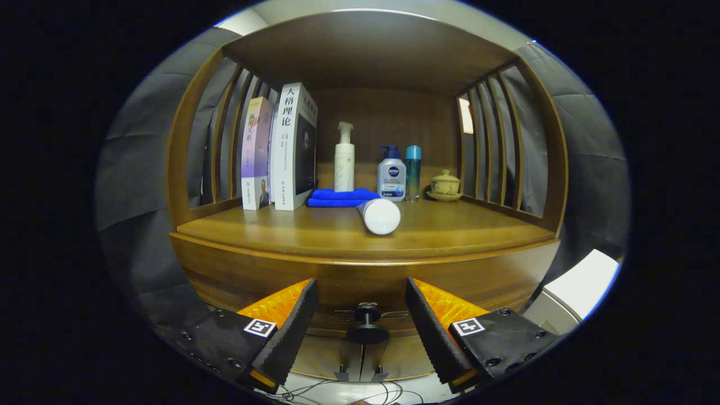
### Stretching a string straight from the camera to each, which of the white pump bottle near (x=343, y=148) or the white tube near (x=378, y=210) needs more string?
The white pump bottle

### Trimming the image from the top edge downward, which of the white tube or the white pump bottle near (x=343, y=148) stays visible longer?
The white tube

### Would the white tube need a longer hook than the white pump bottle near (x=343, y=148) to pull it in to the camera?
No

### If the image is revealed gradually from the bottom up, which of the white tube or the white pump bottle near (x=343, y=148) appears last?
The white pump bottle

